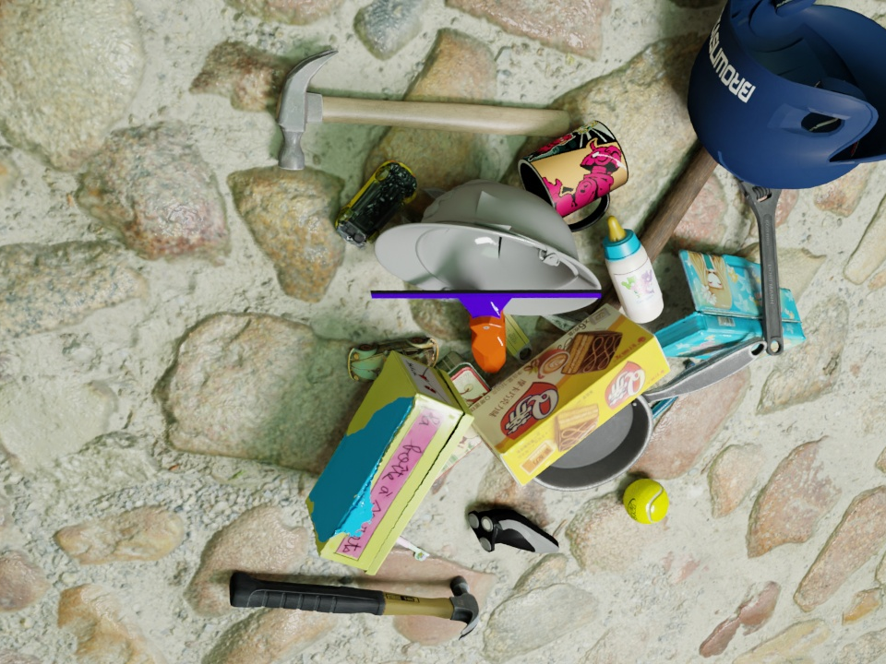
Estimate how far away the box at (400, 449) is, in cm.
95.1
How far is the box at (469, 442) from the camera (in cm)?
105.8
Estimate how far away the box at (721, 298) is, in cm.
114.8
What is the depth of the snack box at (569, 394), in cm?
102.0
